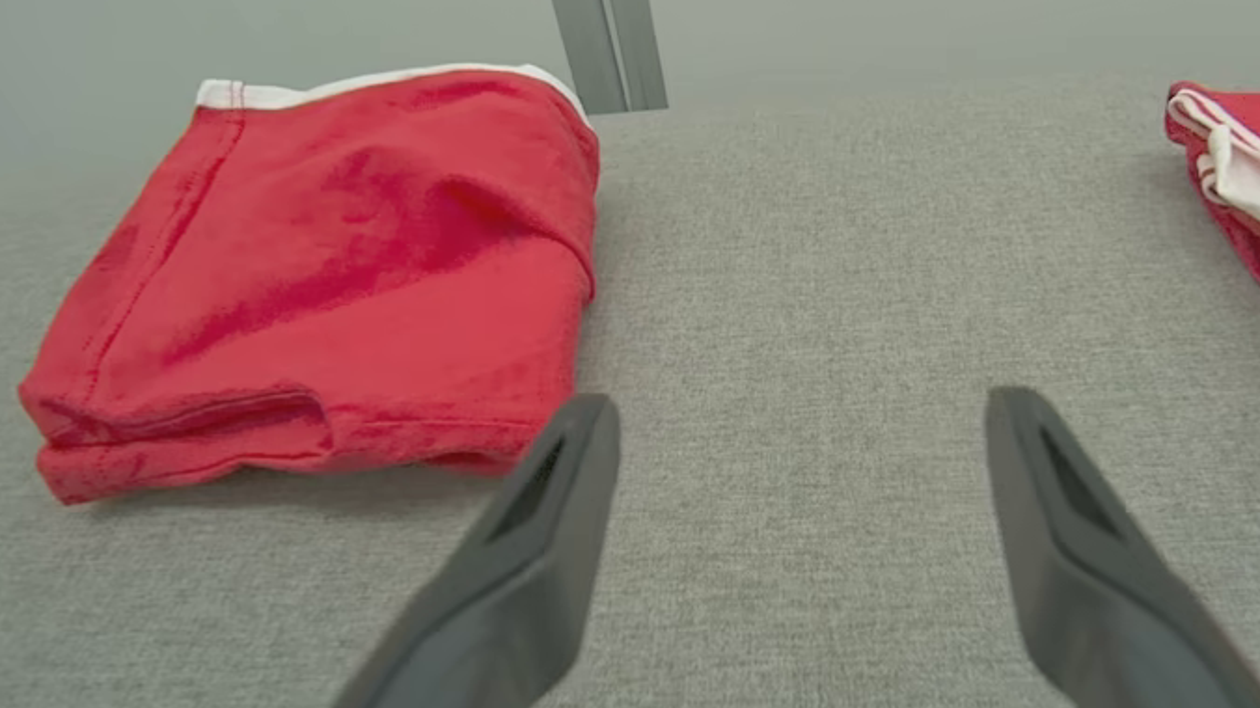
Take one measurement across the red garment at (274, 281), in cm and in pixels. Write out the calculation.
True size ≈ 15.0 cm
Edges: (68, 297), (590, 258)
Size in pixels = √((590 - 68)² + (297 - 258)²) = 523 px
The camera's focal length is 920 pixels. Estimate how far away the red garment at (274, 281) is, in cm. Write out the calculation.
Depth = focal length · true size / size in pixels = 920 · 15.0 / 523 = 26.4 cm
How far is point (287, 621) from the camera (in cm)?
21.8
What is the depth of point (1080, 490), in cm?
8.9
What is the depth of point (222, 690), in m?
0.206
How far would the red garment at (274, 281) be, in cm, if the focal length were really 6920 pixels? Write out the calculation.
Depth = focal length · true size / size in pixels = 6920 · 15.0 / 523 = 198.5 cm
